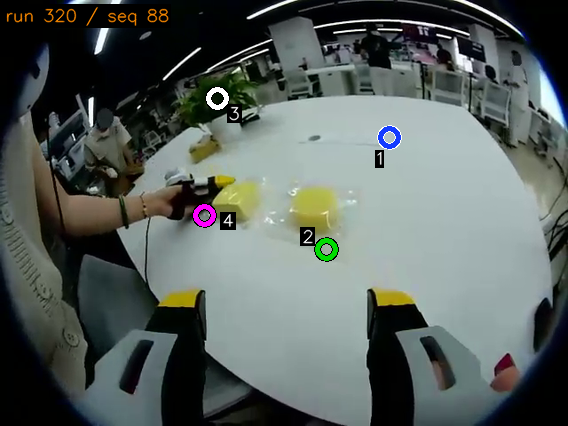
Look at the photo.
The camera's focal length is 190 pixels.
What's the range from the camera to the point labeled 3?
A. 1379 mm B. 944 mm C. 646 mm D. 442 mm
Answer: C
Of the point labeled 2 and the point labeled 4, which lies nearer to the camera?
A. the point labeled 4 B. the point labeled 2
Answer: B
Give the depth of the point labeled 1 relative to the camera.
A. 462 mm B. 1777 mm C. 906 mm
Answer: A
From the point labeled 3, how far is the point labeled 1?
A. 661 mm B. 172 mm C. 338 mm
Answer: A
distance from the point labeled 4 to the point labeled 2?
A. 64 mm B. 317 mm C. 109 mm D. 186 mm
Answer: B
